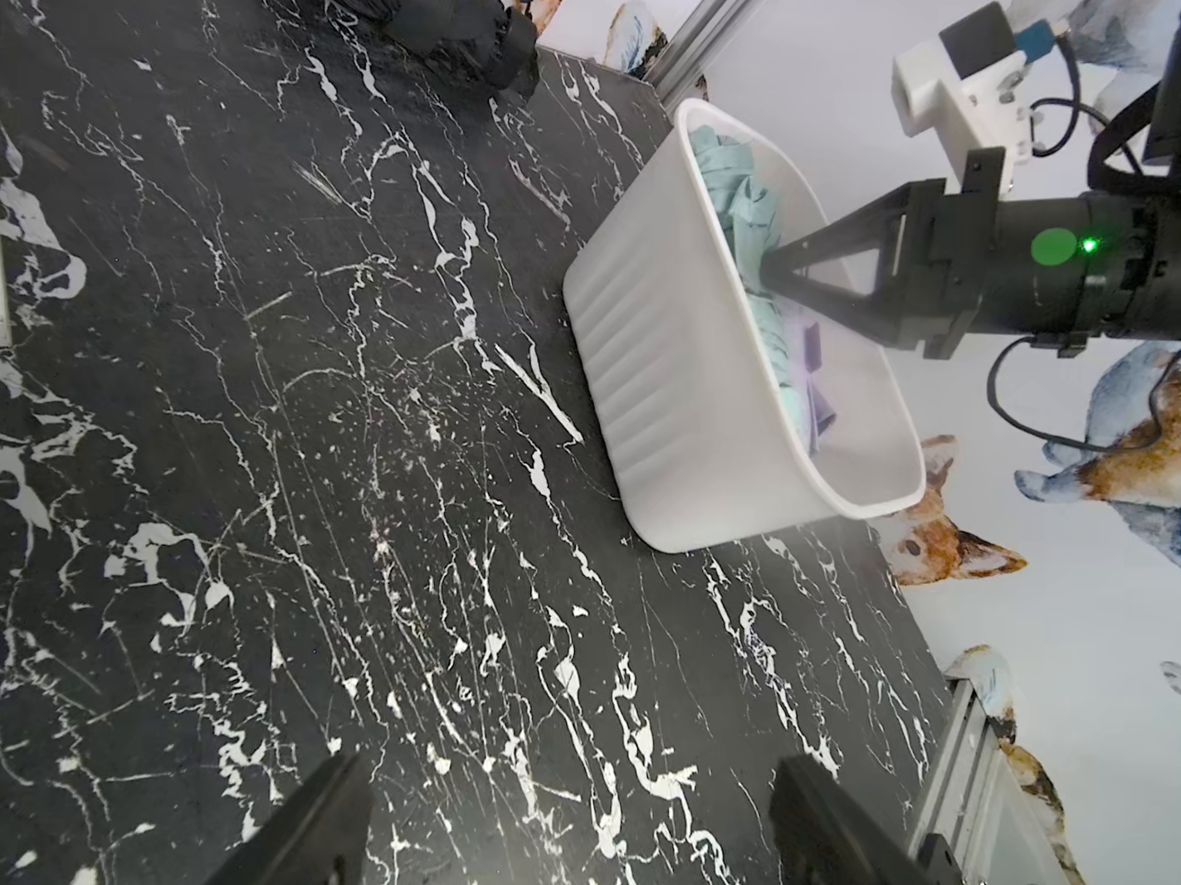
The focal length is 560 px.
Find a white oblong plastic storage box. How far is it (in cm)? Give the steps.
Pixel: (717, 473)
Endpoints: (671, 133), (786, 526)
Apparent span = √((786 − 671)² + (526 − 133)²) = 409 px
True span ≈ 20.8 cm
Distance from the camera = focal length × true span ÷ apparent span = 560 × 20.8 ÷ 409 = 28.5 cm
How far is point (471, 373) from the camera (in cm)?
32.8
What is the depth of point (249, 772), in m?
0.20
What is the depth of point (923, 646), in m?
0.56
